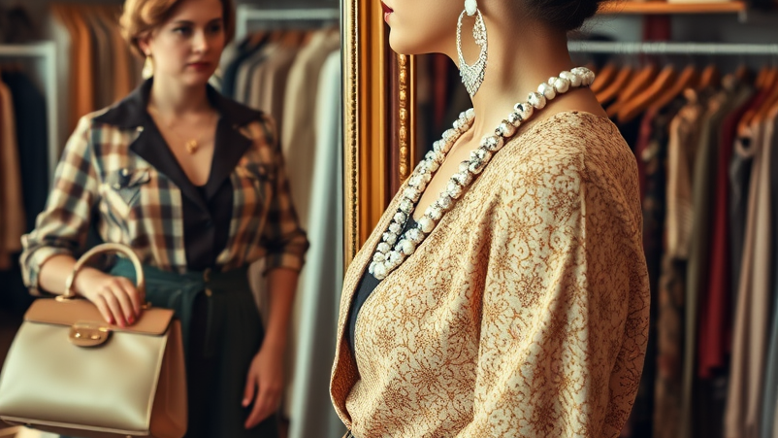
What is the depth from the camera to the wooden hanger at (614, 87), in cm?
243.8
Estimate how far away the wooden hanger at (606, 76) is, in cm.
250.0
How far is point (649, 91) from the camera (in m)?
2.35
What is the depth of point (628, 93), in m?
2.41
